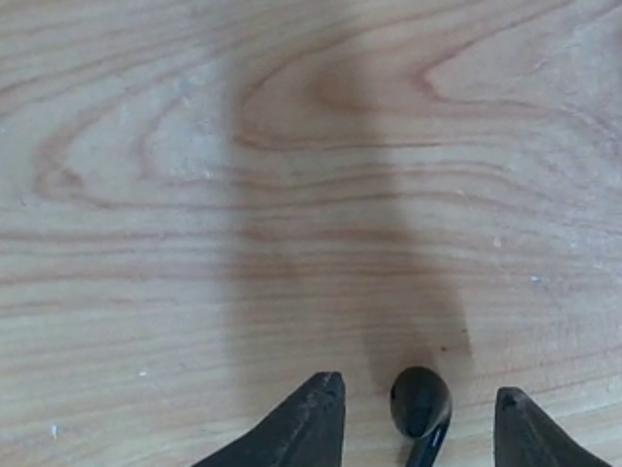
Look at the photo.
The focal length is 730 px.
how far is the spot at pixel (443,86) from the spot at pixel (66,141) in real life 7.3 cm
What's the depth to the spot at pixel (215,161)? 14.8 cm
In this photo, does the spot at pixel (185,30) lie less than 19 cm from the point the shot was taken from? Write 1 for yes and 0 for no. 1
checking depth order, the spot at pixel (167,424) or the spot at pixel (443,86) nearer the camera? the spot at pixel (443,86)
